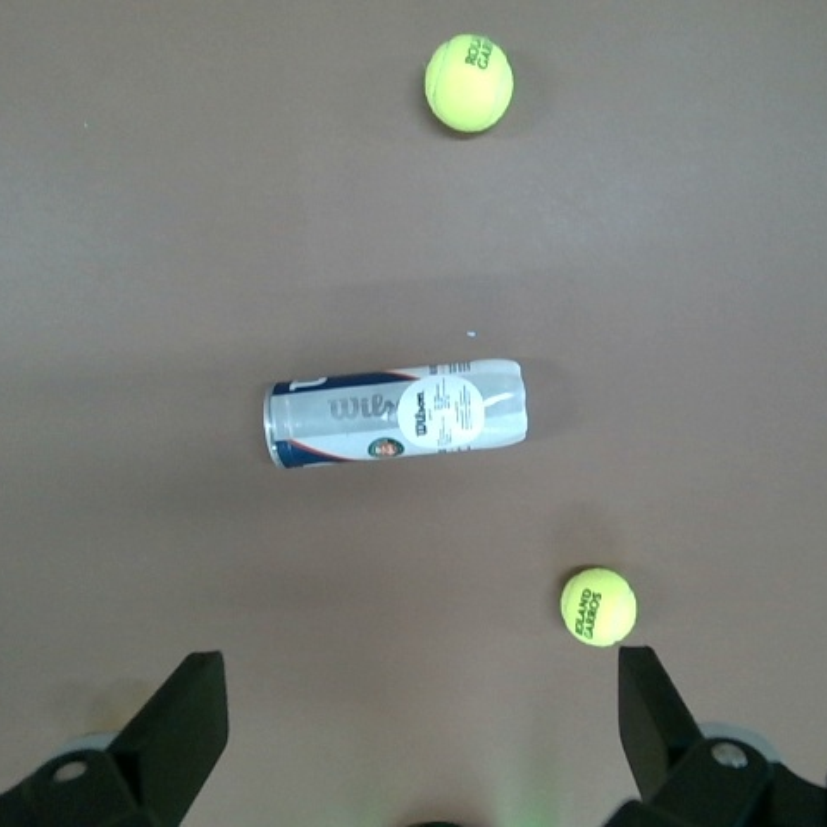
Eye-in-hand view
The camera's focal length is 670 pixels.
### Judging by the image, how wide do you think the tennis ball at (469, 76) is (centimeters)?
~6.7 cm

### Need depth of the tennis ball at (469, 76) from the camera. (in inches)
~19.4 in

